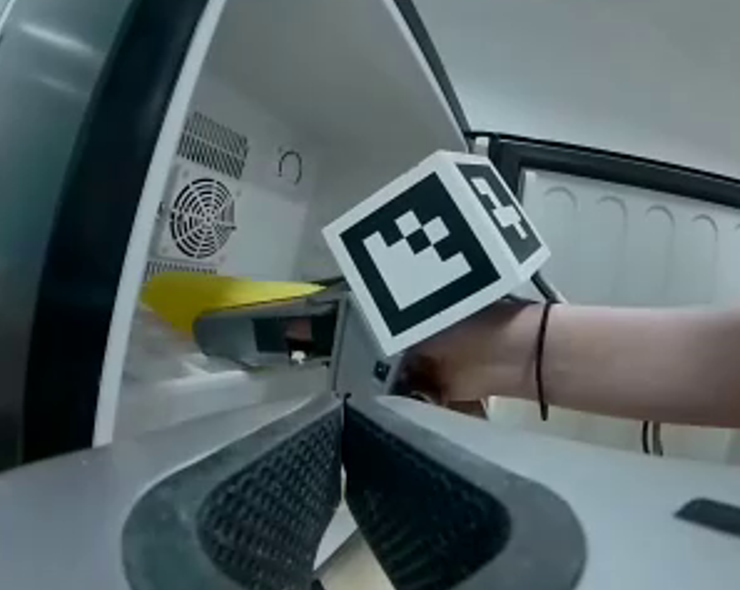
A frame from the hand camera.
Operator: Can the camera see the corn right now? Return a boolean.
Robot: false
Operator: Please tell me the depth of the open door located at [654, 225] as seen from the camera. Answer in metres.
Robot: 0.369
